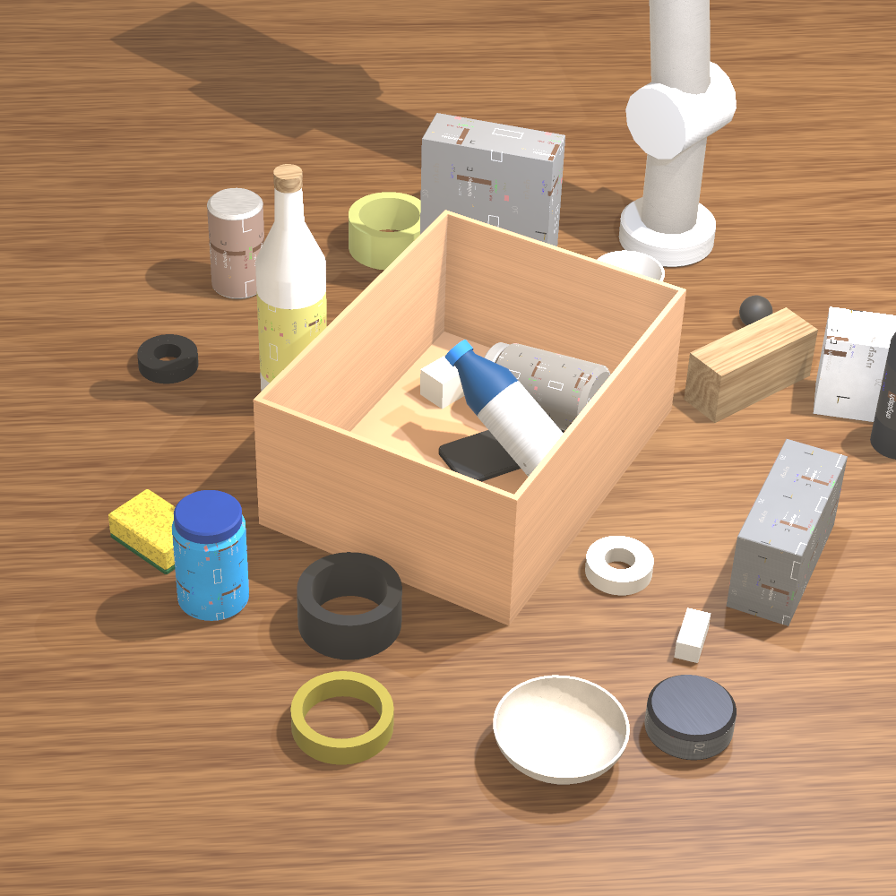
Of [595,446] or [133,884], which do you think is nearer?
[133,884]

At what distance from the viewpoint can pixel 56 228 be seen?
8.448 ft

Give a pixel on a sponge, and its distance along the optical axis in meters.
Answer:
[146,529], 2.104 meters

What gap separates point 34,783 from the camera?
6.188 ft

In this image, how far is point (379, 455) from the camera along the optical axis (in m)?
2.01

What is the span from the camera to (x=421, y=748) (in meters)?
1.93

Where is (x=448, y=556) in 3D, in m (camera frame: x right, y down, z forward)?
(0.000, 0.109, 2.043)

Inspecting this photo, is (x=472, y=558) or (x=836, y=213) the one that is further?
(x=836, y=213)

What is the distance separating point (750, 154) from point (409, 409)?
2.361ft

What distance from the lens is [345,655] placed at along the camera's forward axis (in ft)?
6.60

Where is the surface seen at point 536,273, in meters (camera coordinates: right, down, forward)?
(0.100, -0.197, 2.303)

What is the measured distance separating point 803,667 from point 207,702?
1.931 feet

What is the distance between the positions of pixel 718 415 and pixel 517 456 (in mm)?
267

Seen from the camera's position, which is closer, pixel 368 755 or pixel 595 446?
pixel 368 755

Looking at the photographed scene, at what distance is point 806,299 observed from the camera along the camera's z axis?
2498 millimetres

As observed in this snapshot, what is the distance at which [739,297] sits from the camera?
2499 mm

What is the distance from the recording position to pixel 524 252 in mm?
2293

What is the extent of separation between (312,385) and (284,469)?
4.28 inches
